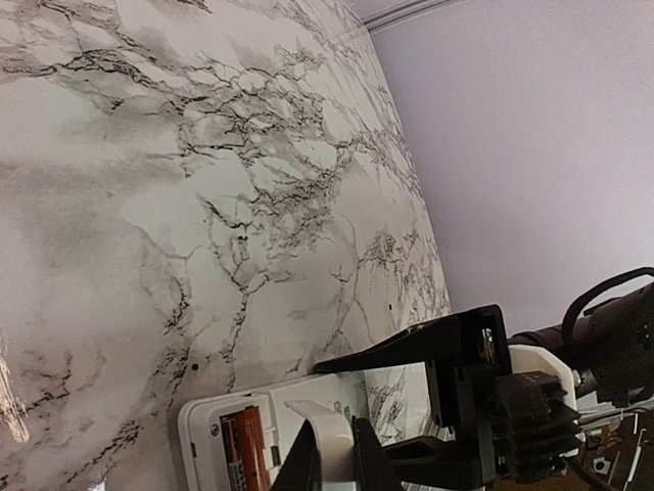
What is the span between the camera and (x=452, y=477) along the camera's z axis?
5.88 inches

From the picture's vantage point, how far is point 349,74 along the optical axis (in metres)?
0.420

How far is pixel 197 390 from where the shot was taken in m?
0.116

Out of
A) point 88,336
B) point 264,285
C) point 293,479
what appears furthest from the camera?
point 264,285

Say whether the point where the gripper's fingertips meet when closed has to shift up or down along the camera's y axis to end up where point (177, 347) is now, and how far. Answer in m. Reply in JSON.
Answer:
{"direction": "up", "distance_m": 0.019}

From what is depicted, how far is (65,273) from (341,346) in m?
0.175

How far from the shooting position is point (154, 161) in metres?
0.123

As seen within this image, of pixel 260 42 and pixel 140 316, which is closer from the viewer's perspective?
pixel 140 316

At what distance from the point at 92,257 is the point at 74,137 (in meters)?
0.042

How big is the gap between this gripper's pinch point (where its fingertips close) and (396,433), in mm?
219

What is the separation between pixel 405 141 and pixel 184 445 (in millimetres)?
654

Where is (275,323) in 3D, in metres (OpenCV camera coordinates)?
(-0.029, 0.035, 0.169)

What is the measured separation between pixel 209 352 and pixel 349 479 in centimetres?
7.4

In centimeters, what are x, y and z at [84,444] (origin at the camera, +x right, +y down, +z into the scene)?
(-7.3, 5.6, 7.2)

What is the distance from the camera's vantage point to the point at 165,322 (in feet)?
0.368

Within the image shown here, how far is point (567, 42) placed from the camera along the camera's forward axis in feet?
1.786

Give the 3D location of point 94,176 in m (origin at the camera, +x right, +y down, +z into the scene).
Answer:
(-0.082, -0.026, 0.097)

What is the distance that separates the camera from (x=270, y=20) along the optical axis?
9.62 inches

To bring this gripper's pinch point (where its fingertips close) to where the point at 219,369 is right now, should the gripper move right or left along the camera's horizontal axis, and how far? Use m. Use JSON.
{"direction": "left", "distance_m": 0.047}

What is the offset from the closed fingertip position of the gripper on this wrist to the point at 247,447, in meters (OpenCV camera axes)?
(-0.032, 0.017, 0.016)

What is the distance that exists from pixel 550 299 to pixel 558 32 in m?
0.597

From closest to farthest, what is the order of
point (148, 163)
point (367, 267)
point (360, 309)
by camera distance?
point (148, 163) → point (360, 309) → point (367, 267)

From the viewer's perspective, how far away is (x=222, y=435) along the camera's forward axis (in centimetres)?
10.2

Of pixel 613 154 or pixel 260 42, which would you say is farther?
pixel 613 154

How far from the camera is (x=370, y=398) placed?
244 mm

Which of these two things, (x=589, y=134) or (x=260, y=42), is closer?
(x=260, y=42)

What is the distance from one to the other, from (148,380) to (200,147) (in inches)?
4.09
